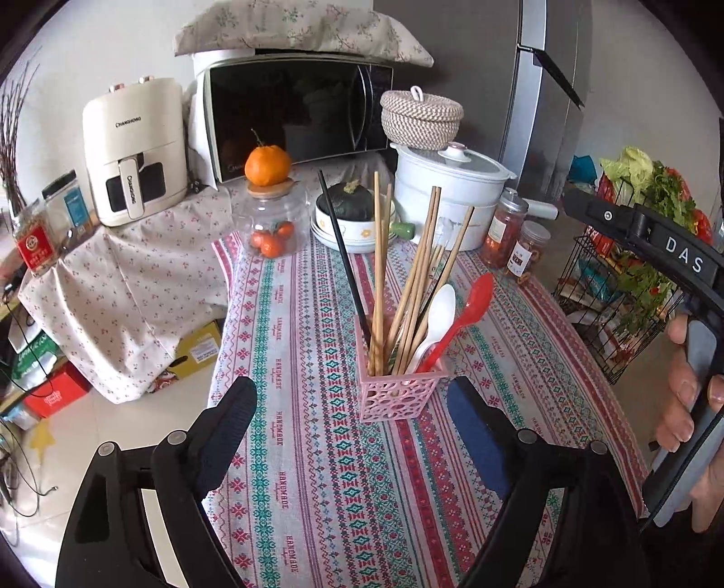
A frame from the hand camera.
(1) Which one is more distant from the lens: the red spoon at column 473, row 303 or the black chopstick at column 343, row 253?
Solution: The black chopstick
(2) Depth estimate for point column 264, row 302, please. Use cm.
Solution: ~41.4 cm
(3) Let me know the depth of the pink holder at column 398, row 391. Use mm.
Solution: ~248 mm
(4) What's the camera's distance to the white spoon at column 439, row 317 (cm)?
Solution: ~24.5 cm
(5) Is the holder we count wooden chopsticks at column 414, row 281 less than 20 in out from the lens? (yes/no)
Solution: Yes
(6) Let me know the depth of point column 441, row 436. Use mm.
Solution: ~279 mm
